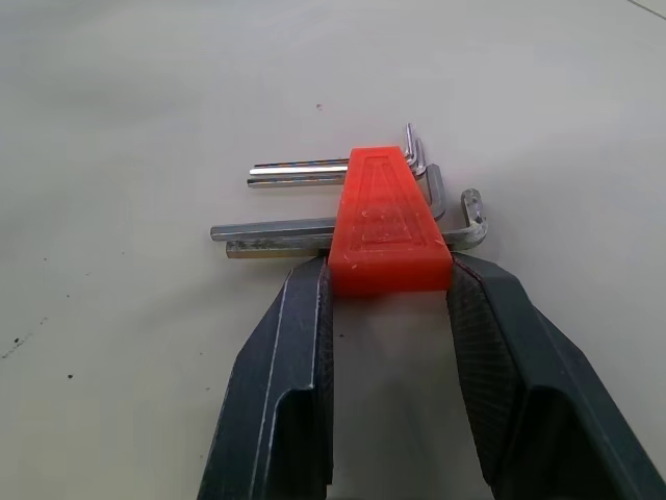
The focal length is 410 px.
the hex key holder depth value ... 9.8 cm.
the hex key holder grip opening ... 2.3 cm.
